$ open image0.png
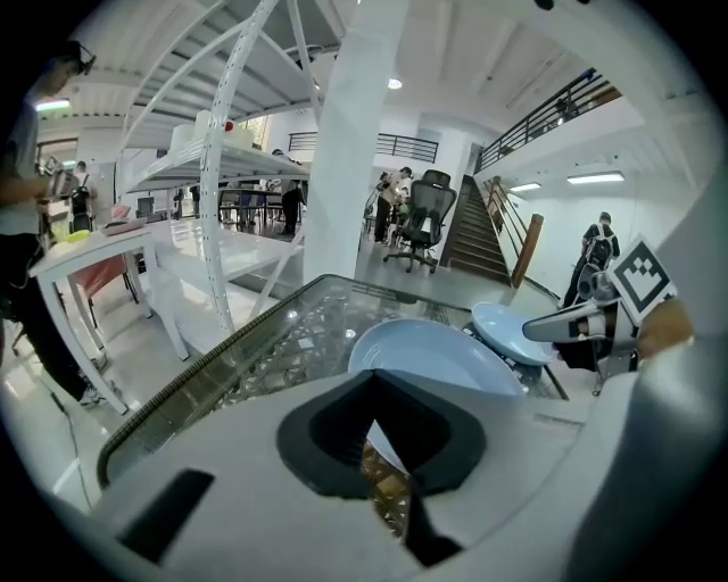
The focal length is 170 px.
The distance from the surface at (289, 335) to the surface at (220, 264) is 35.3 cm.
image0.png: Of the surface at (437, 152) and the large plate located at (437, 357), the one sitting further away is the surface at (437, 152).
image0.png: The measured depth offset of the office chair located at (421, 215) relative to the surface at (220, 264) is 135.3 cm.
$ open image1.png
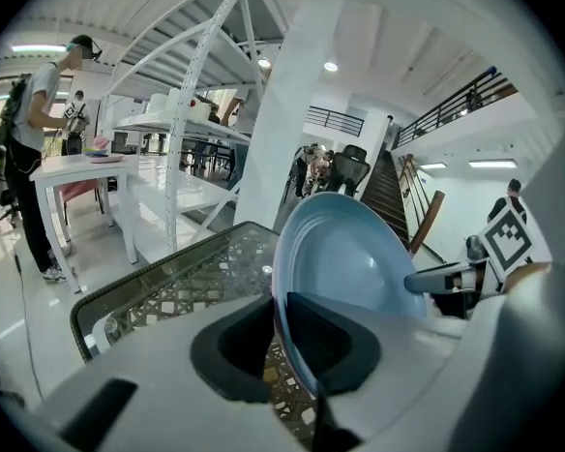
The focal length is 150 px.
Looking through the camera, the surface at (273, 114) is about 68.2 cm away.
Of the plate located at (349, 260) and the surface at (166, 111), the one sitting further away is the surface at (166, 111).
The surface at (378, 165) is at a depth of 217.0 cm.
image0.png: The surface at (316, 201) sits 69.2 cm from the camera.
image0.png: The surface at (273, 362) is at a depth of 22.5 cm.
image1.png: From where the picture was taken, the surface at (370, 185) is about 229.2 cm away.
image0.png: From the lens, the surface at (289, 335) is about 28.0 cm away.
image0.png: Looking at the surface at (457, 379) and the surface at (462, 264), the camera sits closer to the surface at (457, 379).
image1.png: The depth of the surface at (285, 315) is 9.5 cm.
